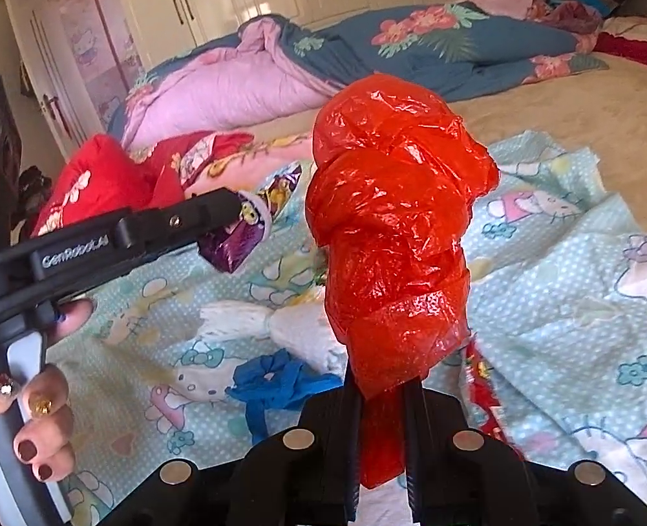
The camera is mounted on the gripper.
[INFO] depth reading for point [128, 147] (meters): 1.113
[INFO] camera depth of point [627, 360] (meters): 0.183
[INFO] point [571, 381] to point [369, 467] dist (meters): 0.160
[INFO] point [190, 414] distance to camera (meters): 0.284
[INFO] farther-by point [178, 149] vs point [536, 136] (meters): 0.185
